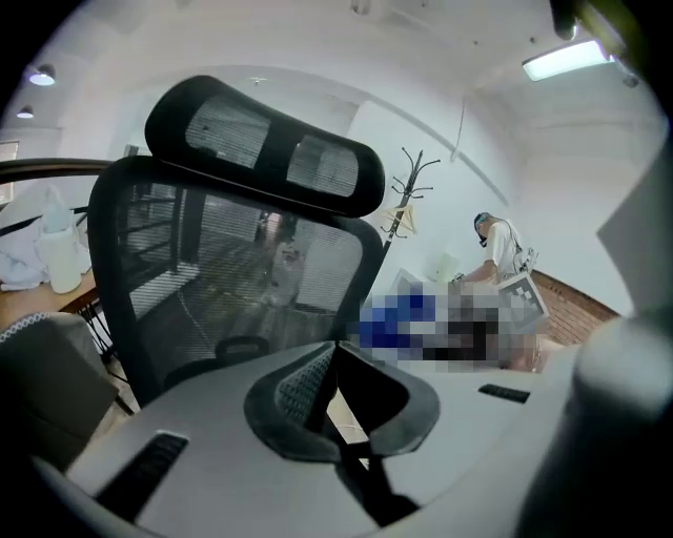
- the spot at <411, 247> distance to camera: 1501 mm.
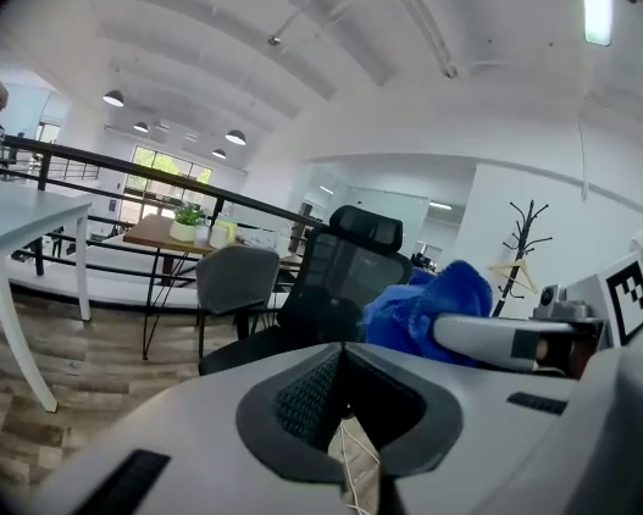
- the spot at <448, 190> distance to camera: 3067 mm.
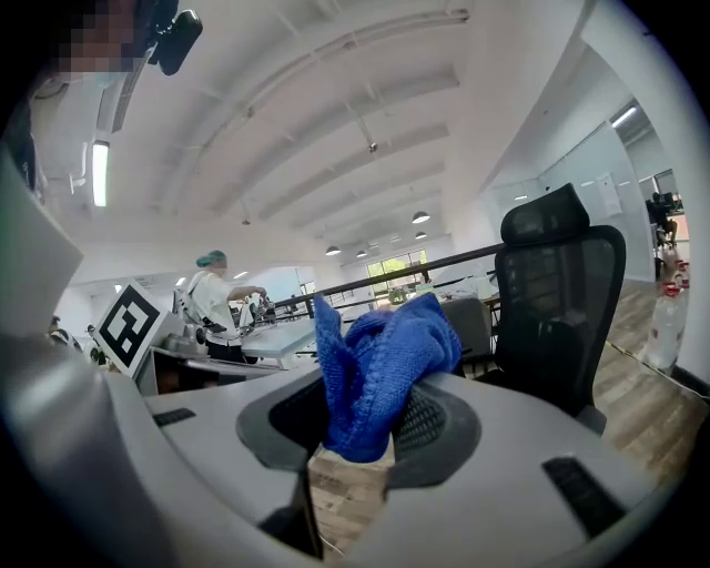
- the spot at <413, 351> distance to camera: 79 mm.
